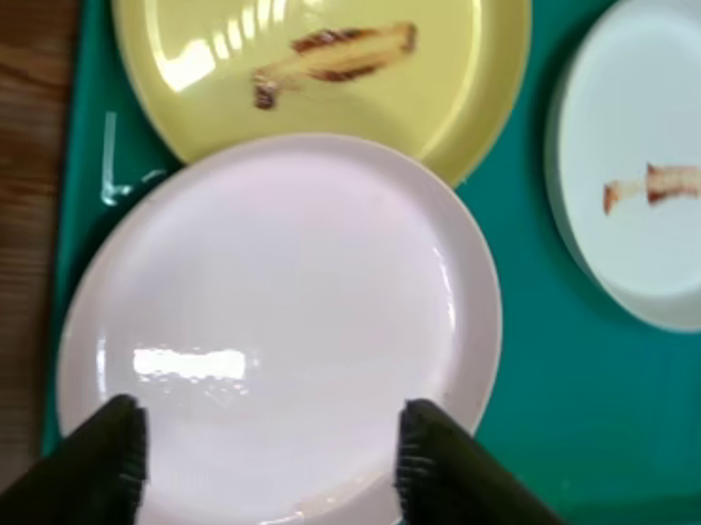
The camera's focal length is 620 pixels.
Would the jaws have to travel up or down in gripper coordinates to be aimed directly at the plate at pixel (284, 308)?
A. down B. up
A. down
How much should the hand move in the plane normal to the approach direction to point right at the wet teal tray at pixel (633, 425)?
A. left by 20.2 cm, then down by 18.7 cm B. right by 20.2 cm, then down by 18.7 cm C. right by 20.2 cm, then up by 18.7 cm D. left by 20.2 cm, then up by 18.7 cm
B. right by 20.2 cm, then down by 18.7 cm
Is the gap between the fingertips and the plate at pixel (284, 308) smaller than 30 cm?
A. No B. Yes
B. Yes
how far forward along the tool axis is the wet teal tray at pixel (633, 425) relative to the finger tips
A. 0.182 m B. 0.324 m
A. 0.182 m
